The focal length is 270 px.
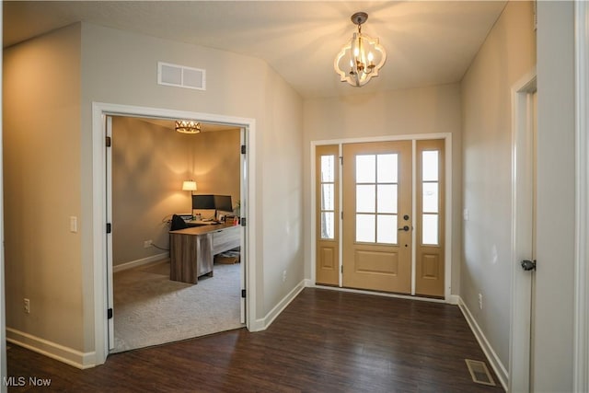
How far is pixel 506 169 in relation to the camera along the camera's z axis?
201cm

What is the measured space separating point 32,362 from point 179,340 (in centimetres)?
112

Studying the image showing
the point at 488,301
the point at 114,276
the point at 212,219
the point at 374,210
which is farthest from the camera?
the point at 212,219

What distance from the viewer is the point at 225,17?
216 cm

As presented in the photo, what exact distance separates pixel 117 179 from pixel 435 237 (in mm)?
5166

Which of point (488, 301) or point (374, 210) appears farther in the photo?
point (374, 210)

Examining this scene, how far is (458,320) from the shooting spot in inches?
119

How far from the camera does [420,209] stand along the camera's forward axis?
11.9 ft

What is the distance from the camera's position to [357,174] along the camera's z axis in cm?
389

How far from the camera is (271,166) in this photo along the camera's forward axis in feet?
9.99

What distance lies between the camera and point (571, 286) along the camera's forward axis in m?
0.89

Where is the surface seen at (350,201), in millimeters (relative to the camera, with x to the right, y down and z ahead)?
(795, 66, 3910)

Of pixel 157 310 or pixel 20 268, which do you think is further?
pixel 157 310

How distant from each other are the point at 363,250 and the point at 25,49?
4.21 m

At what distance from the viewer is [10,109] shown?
250 centimetres

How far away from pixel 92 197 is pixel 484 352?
3.58 metres

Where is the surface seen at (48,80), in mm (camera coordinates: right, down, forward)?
(-2082, -981, 2316)

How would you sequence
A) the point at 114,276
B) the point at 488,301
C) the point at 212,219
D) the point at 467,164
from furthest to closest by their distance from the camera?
the point at 212,219 → the point at 114,276 → the point at 467,164 → the point at 488,301

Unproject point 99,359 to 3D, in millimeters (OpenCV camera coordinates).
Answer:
(-1600, 1339, 2252)

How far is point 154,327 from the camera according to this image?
2.86 metres

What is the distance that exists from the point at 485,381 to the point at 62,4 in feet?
13.8

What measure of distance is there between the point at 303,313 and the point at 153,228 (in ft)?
12.3

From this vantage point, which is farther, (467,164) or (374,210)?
(374,210)
